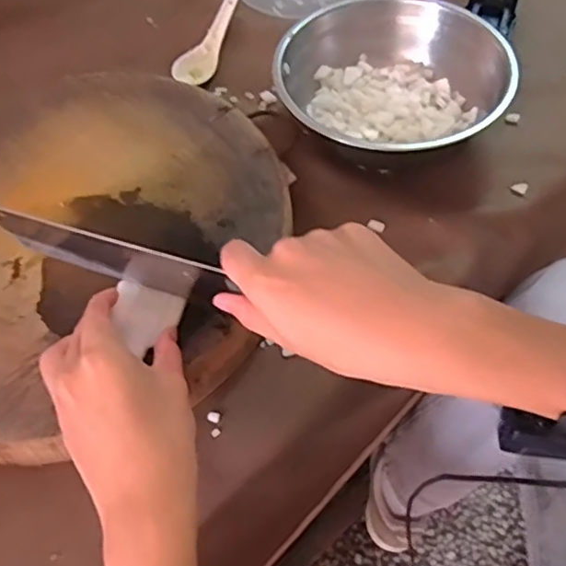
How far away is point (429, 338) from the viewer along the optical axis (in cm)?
31.3

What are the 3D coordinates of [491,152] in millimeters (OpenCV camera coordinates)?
(191, -120, 569)

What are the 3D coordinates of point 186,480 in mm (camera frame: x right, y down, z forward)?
(-54, 110, 358)

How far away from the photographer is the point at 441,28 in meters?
0.594

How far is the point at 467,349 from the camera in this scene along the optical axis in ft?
1.013

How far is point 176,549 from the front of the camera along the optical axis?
0.335 m

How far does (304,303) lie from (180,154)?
0.872 ft

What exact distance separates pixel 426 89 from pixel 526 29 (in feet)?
0.460

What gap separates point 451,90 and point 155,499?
461 mm

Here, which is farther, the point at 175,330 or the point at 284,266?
the point at 175,330

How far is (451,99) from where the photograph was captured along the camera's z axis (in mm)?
598

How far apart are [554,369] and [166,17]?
23.06 inches

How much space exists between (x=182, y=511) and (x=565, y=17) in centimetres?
63.6

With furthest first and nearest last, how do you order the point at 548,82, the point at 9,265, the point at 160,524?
the point at 548,82
the point at 9,265
the point at 160,524

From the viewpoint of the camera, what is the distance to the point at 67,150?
0.558m

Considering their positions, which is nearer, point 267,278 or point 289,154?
point 267,278

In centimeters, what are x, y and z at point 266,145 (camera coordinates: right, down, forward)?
(-1.4, -12.0, 54.6)

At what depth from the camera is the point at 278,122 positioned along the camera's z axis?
1.965 feet

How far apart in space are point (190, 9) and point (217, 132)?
0.762ft

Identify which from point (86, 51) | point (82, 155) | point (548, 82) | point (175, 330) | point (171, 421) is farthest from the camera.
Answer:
point (86, 51)

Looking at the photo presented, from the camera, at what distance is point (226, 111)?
572 millimetres

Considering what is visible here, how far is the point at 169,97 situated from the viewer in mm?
584

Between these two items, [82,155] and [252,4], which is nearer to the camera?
[82,155]
